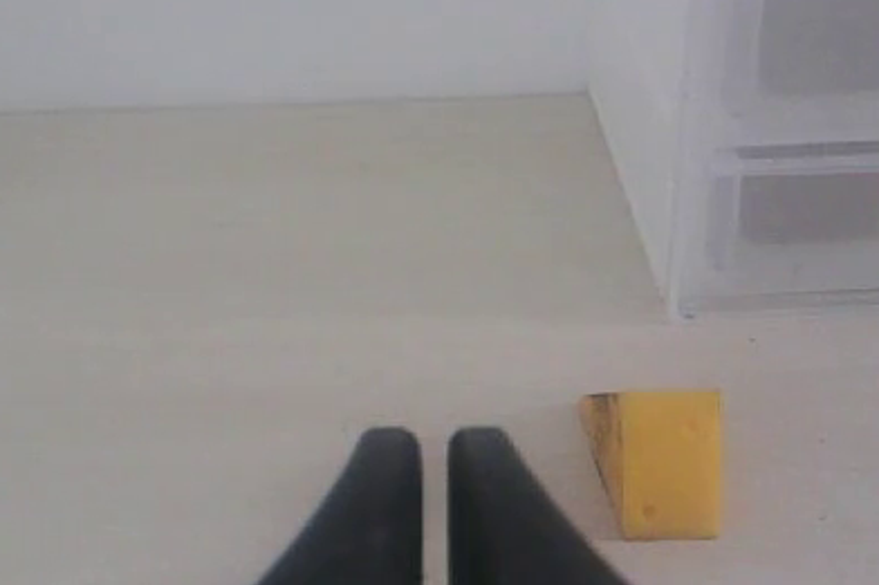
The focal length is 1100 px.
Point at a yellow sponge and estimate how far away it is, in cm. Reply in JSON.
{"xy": [653, 438], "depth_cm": 35.8}
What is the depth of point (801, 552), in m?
0.361
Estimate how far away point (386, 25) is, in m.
0.669
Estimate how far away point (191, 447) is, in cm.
41.8
